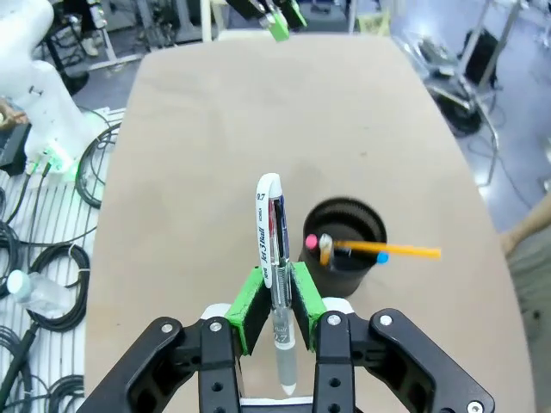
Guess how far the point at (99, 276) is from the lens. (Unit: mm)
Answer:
364 mm.
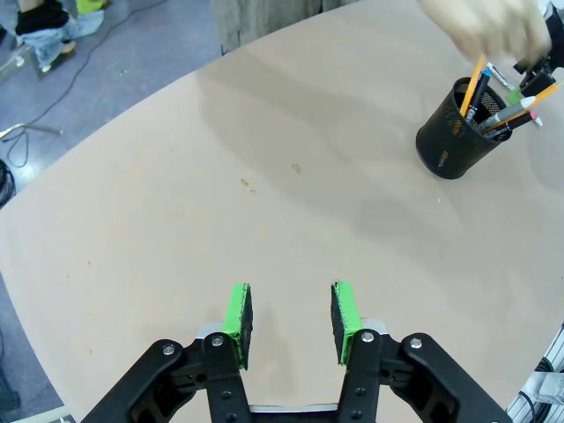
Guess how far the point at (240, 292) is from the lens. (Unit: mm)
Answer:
137 mm.
